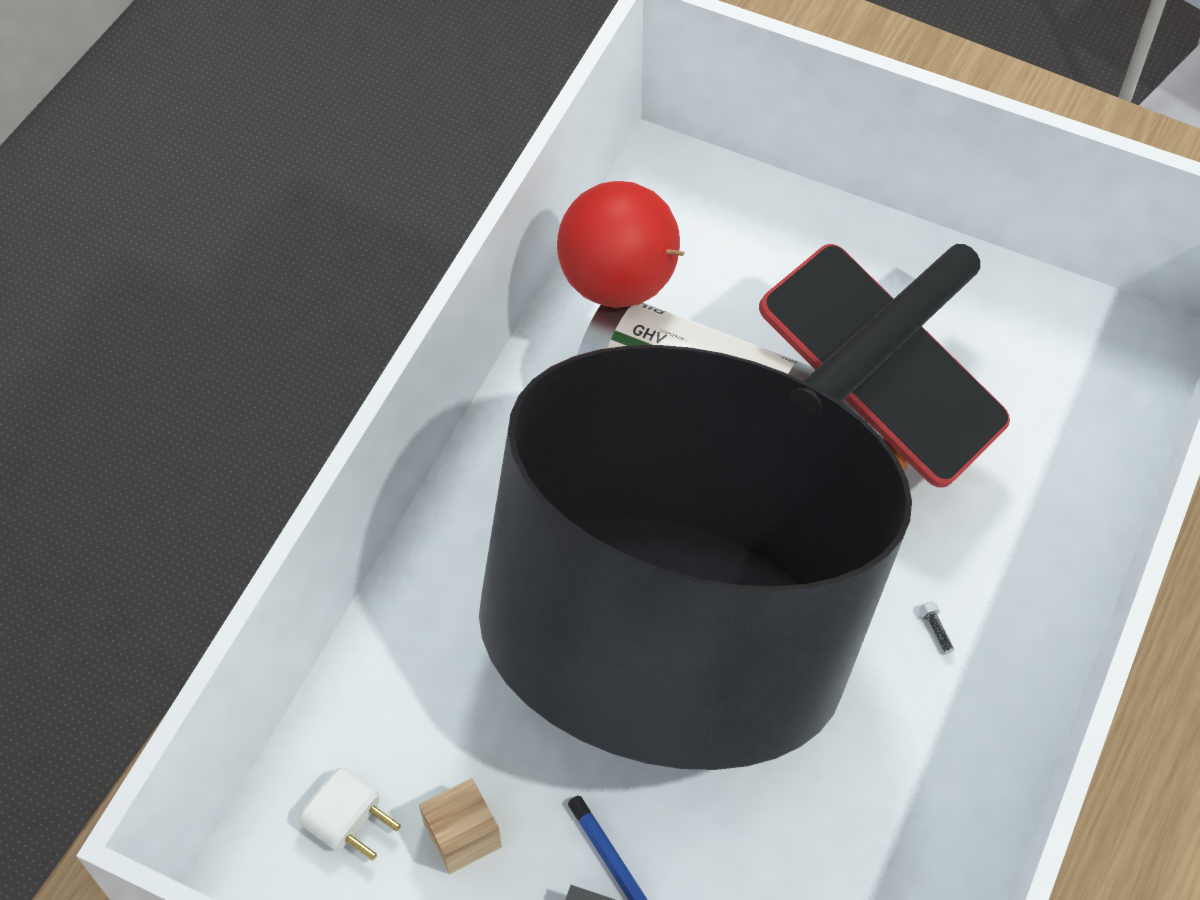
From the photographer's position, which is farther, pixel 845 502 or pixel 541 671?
pixel 845 502

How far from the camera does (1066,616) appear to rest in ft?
3.346

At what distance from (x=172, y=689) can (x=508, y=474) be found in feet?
3.962

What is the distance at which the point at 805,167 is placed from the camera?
117.1 cm

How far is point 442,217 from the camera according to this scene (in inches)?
91.08

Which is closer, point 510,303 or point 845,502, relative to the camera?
point 845,502

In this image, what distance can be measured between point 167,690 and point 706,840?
1.157m

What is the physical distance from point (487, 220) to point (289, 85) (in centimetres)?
149.4

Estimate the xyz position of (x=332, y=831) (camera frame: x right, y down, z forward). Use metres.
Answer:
(-0.136, 0.193, 0.943)

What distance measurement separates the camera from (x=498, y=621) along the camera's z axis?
91.1cm

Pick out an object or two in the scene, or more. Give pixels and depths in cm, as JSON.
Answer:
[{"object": "plug", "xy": [343, 811], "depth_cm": 94.8}, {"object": "phone", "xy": [905, 384], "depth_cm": 102.6}]

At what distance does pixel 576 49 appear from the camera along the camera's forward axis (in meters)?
2.455

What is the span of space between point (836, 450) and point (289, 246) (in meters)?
1.434

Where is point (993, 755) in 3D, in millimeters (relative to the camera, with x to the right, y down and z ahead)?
(207, 161, 979)

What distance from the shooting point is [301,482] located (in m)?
2.120

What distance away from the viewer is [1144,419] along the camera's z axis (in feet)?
3.558

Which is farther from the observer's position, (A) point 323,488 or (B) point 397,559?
(B) point 397,559

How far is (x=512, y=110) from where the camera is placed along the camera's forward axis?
2.402 metres
